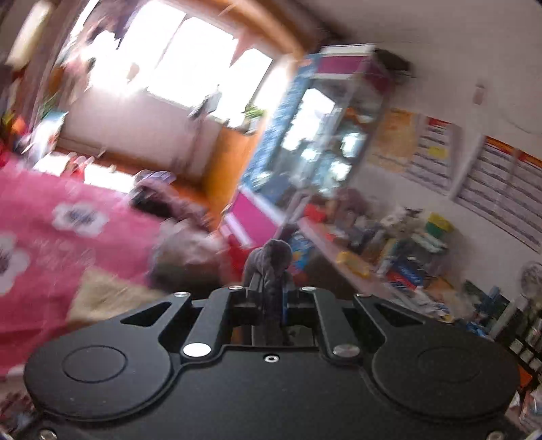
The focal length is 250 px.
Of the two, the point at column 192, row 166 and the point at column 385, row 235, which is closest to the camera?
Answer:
Should be the point at column 385, row 235.
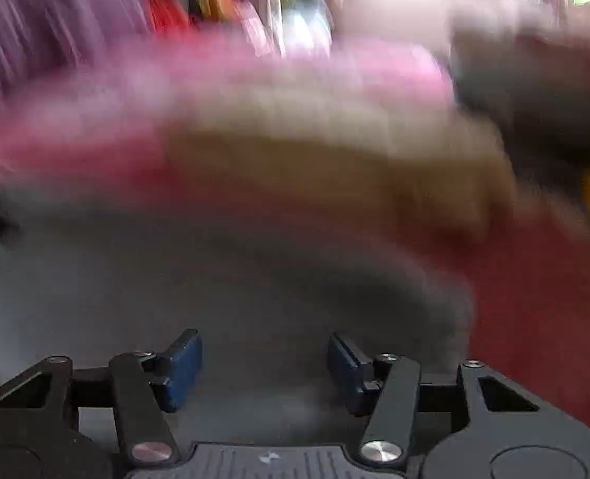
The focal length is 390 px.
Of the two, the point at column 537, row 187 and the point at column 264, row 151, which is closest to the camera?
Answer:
Should be the point at column 264, row 151.
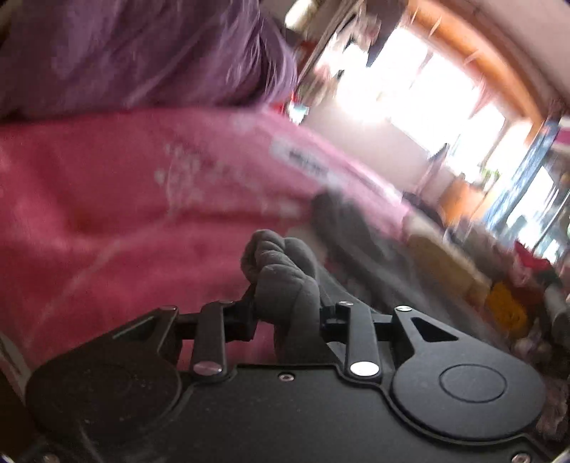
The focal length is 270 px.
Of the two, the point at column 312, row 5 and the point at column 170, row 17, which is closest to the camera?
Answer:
Should be the point at column 170, row 17.
